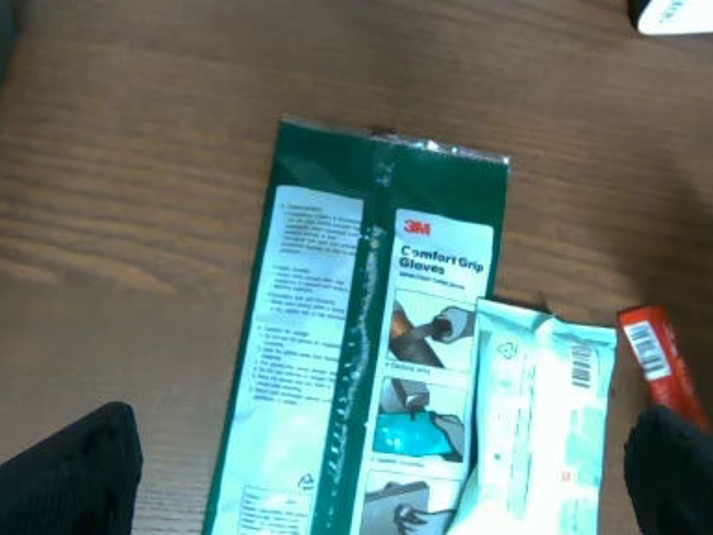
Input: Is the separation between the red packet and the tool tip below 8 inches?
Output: No.
